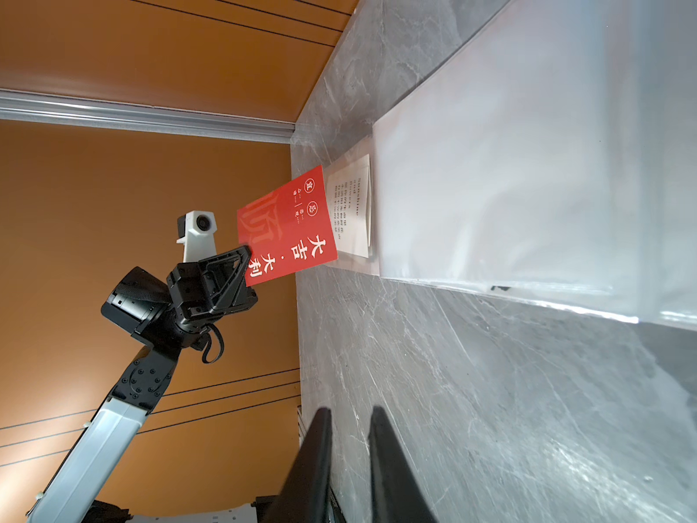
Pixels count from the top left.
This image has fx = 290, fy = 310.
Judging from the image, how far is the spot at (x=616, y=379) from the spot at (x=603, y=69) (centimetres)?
About 12.9 centimetres.

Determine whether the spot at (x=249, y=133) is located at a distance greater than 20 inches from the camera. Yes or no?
Yes.

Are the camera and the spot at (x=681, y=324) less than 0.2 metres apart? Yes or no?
Yes.

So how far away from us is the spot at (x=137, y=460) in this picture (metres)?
About 0.712 metres.

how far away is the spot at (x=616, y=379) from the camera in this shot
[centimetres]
About 13.6 centimetres.

